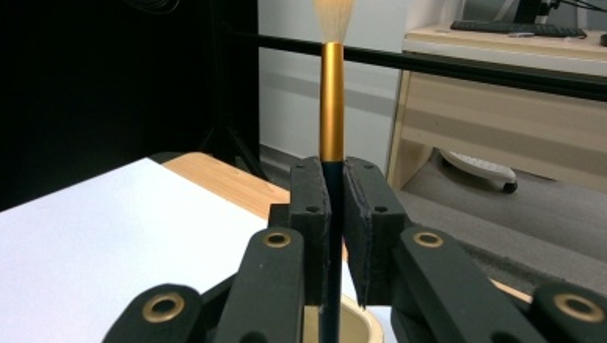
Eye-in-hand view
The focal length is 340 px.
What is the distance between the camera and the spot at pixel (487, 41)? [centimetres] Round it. 108 centimetres
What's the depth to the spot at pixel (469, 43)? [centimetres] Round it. 110 centimetres
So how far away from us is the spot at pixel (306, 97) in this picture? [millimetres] 1602 millimetres
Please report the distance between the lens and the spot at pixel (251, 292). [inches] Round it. 2 inches
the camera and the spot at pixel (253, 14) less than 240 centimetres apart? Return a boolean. True
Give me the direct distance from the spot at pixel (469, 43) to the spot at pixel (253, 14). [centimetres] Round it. 82 centimetres
